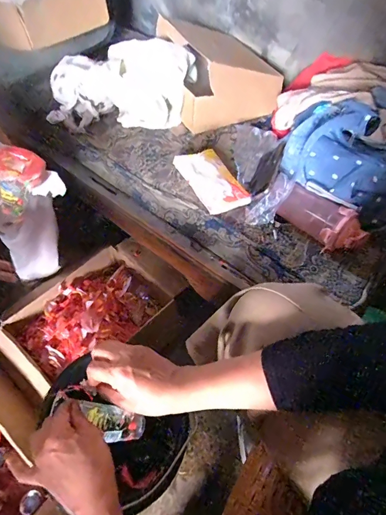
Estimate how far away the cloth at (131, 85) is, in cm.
85.9
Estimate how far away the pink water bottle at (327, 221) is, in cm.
67.9
